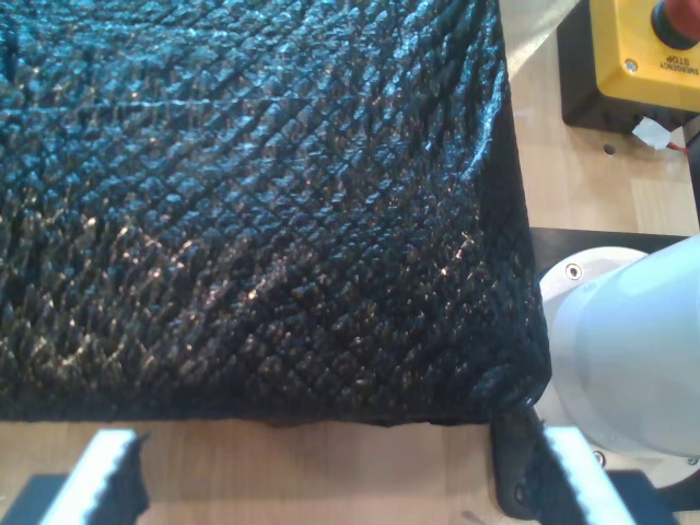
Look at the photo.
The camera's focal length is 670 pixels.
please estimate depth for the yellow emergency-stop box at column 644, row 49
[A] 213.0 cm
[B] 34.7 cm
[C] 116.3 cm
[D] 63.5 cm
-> [B]
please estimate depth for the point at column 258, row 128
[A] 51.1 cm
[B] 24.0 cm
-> [B]
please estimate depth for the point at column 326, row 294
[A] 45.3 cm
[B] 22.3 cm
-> [B]
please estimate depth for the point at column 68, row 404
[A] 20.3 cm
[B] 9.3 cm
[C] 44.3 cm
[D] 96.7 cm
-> [A]
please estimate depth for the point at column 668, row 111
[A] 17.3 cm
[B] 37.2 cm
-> [B]
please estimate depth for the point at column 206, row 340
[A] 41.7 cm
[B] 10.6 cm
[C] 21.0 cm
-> [C]
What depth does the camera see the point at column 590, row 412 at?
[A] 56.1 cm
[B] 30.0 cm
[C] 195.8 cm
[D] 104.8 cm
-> [B]
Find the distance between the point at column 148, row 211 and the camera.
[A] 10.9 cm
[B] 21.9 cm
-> [B]
